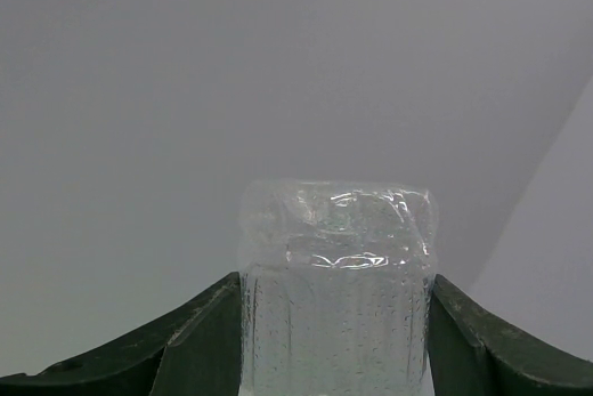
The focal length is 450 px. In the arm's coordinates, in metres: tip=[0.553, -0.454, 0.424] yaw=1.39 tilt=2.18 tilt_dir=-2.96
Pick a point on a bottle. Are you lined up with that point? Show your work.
Bottle: at (336, 257)
Spot straight below the gripper: (339, 284)
Offset right in the picture ≈ -0.005 m
Offset up in the picture ≈ -0.003 m
Picture right, in the arm's axes = (cos(yaw), sin(yaw)) = (cos(1.39), sin(1.39)) = (0.180, 0.984)
Picture up, in the arm's axes = (-sin(yaw), cos(yaw)) = (-0.984, 0.180)
Move = offset right · picture right + offset up · picture up = -0.005 · (0.180, 0.984) + (-0.003) · (-0.984, 0.180) = (0.002, -0.005) m
Target = tip + move = (0.553, -0.454) + (0.002, -0.005) = (0.555, -0.459) m
Distance to move = √(0.002² + (-0.005)²) = 0.005 m
Lined up (within 0.02 m)? 0.005 < 0.02, so yes
